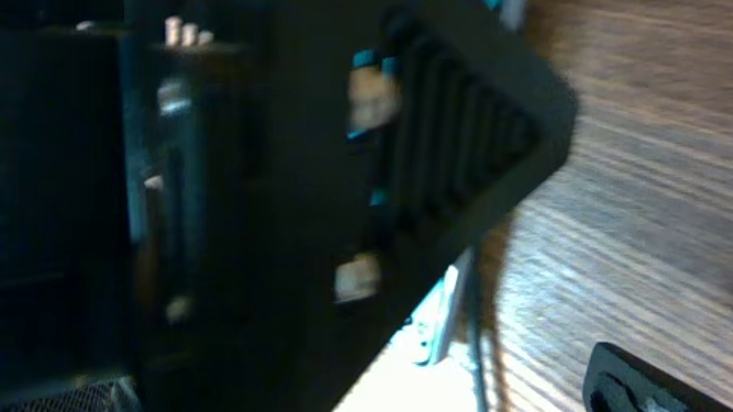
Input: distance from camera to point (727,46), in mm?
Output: Maybe 92 millimeters.
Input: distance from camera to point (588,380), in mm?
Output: Maybe 98 millimeters.
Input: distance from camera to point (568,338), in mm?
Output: Maybe 129 millimeters.
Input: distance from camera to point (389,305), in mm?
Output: Maybe 65 millimeters.
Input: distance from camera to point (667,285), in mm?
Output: Maybe 110 millimeters.
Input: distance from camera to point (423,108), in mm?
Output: Maybe 62 millimeters.
